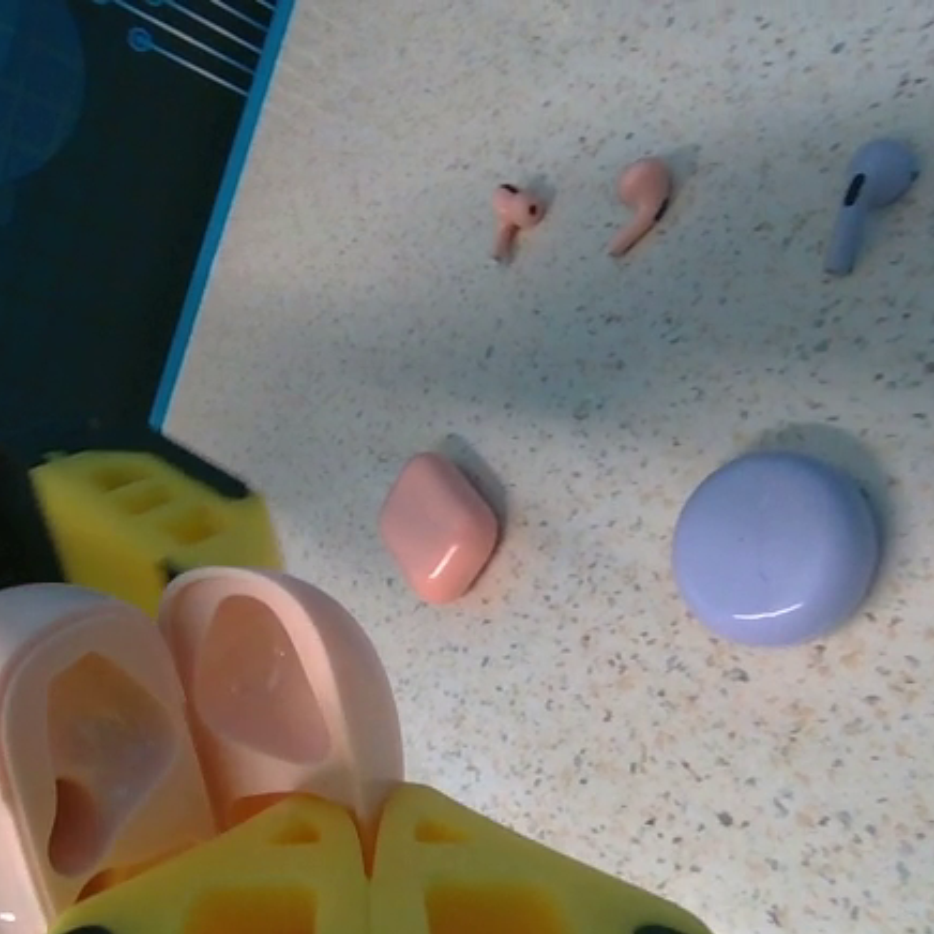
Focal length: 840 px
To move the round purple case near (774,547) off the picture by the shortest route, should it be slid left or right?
right

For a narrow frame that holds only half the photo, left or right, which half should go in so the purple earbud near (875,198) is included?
right

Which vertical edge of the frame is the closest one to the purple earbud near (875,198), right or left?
right

